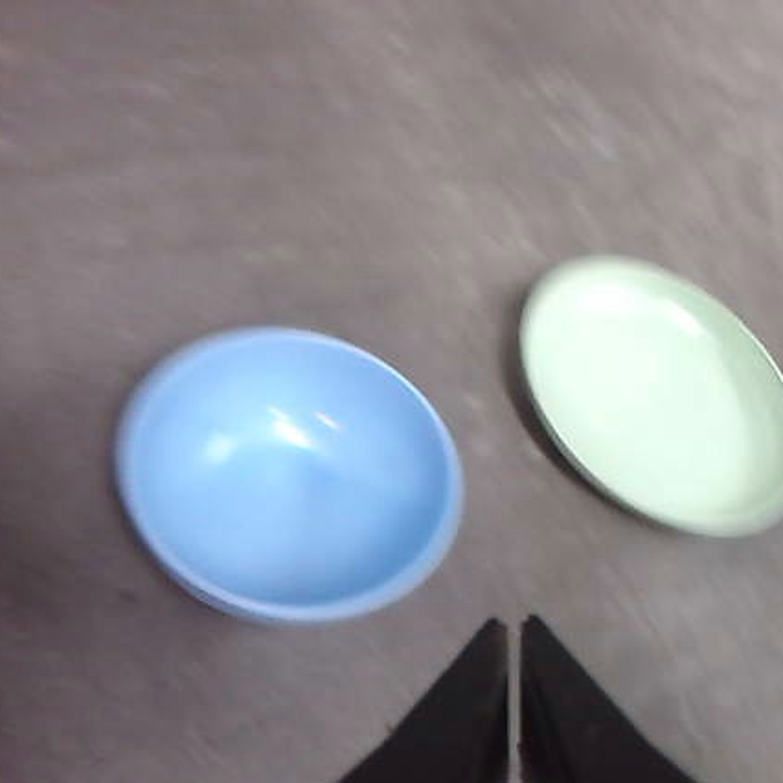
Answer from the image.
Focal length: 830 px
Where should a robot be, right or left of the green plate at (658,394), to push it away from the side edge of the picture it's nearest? right
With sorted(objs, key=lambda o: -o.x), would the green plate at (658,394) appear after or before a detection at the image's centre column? before
